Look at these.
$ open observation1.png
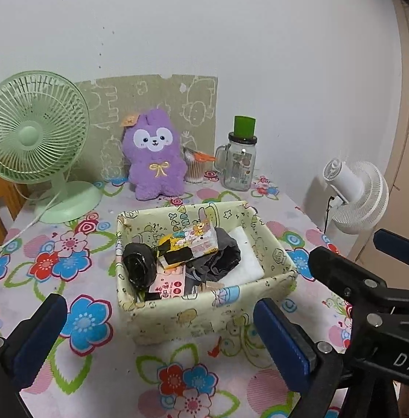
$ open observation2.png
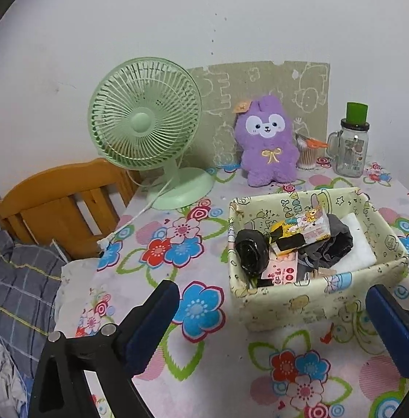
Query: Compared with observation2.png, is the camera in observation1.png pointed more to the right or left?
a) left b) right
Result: b
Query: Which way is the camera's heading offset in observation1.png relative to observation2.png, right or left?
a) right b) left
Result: a
